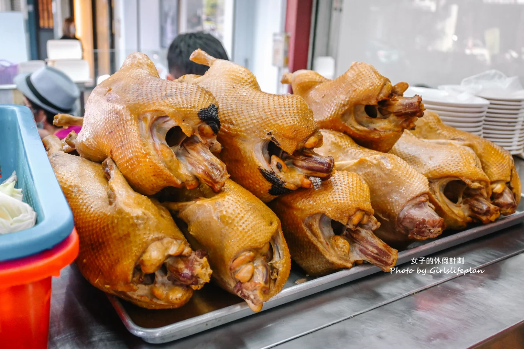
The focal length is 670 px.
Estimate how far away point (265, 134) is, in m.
1.305
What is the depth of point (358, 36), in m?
3.284
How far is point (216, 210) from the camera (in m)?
1.225
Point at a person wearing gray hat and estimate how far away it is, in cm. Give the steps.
Position in the image: (47, 96)
Edges: (39, 69), (59, 129)
Apparent span = sqrt((59 - 39)^2 + (129 - 69)^2) = 63 px
Real span: about 25.6 cm
Distance from the camera = focal length * real span / apparent span = 670 * 25.6 / 63 = 272.3 cm
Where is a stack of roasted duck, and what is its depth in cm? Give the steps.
Position in the image: (260, 178)
Edges: (62, 189), (513, 167)
Apparent span = sqrt((513 - 62)^2 + (189 - 167)^2) = 452 px
Real span: about 89.0 cm
Distance from the camera = focal length * real span / apparent span = 670 * 89.0 / 452 = 131.9 cm
